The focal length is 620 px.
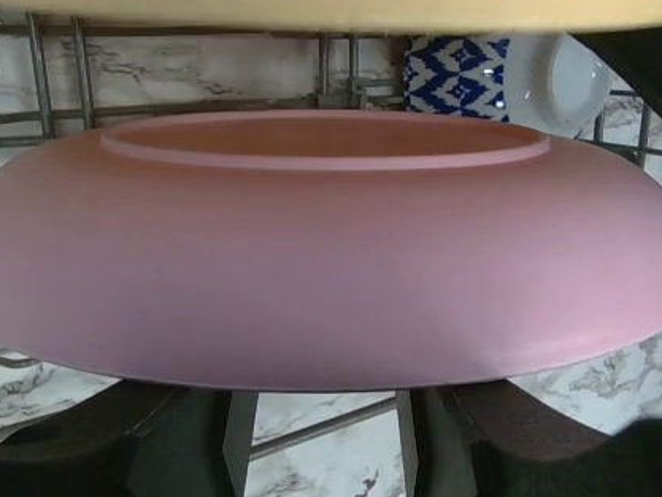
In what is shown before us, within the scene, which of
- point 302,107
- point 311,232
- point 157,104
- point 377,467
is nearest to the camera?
point 311,232

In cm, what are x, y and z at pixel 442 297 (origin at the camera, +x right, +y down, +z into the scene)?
(1.6, 0.7, 9.1)

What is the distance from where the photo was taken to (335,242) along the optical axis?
0.091 metres

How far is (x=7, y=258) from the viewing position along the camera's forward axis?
0.105 meters

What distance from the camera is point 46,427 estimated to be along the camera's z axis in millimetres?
76

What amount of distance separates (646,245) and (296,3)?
7.8 cm

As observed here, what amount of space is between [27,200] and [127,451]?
0.058 metres

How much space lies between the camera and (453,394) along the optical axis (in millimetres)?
90

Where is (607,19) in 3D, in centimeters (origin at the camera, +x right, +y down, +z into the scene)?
(3.9, -3.2, 8.5)

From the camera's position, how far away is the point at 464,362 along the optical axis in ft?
0.296

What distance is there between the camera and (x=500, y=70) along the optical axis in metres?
0.267

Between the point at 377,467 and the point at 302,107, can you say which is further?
the point at 377,467

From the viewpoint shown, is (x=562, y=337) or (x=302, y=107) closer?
(x=562, y=337)

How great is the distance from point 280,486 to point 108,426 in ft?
0.939

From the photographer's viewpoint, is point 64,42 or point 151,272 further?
point 64,42

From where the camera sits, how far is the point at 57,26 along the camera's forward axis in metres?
0.225

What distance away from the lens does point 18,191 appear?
0.113 meters

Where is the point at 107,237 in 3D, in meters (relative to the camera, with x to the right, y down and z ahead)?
(-0.035, -0.002, 0.099)

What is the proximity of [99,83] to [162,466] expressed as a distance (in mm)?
192

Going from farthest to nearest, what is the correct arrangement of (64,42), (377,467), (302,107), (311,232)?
(377,467), (302,107), (64,42), (311,232)

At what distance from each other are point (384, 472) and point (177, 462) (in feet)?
1.039

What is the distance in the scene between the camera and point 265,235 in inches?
3.61

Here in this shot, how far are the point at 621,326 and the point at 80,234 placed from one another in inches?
3.54
